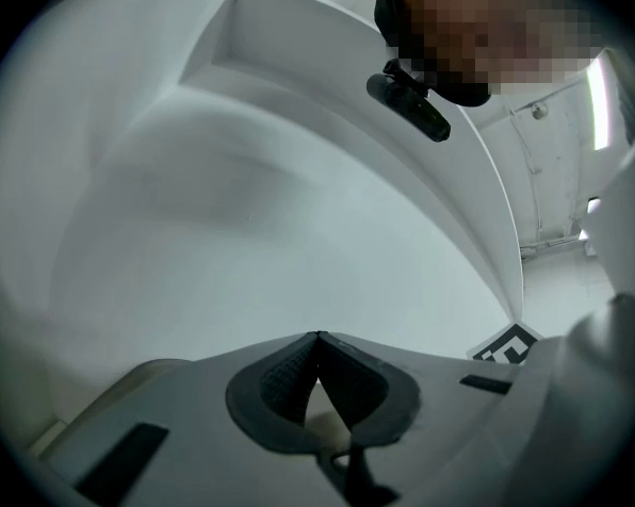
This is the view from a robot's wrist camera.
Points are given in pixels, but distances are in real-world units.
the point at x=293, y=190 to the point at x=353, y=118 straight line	22.6 cm
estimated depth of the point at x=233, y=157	16.3 cm
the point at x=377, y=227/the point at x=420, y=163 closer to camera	the point at x=377, y=227
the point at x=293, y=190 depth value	19.0 cm
